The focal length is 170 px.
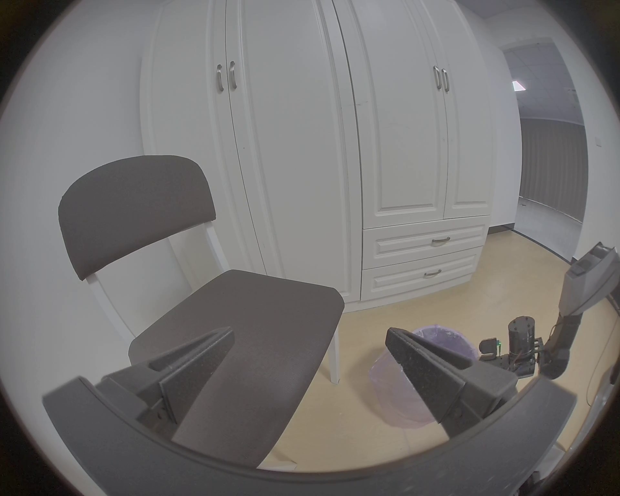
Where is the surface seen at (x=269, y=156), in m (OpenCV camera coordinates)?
(-0.129, -0.297, 0.491)

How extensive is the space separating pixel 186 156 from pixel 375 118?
2.173ft

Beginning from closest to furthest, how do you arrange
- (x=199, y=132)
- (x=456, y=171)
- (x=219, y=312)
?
1. (x=219, y=312)
2. (x=199, y=132)
3. (x=456, y=171)

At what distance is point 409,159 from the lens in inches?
20.16

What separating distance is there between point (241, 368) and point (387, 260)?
0.665 metres

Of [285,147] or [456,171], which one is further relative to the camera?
[456,171]

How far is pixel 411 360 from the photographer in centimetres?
6.2

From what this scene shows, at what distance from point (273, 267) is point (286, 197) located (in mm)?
285

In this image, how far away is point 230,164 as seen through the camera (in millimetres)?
490

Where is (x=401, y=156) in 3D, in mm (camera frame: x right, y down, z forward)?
(330, -331, 507)

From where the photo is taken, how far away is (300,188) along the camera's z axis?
0.542 meters

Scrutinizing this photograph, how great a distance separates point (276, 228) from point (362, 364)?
62.0 cm

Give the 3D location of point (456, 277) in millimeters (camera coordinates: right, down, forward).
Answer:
(854, 168, 770)

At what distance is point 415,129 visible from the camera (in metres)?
0.462

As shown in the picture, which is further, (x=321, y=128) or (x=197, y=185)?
(x=321, y=128)

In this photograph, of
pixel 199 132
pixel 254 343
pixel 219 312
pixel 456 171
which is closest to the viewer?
pixel 254 343

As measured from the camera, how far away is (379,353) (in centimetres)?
59.0

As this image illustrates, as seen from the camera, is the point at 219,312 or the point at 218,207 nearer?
the point at 219,312

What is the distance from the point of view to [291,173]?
20.44 inches

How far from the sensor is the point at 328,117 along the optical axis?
1.465 feet

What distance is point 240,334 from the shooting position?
0.852 feet

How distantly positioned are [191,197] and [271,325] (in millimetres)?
372

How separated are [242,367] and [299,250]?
1.559ft
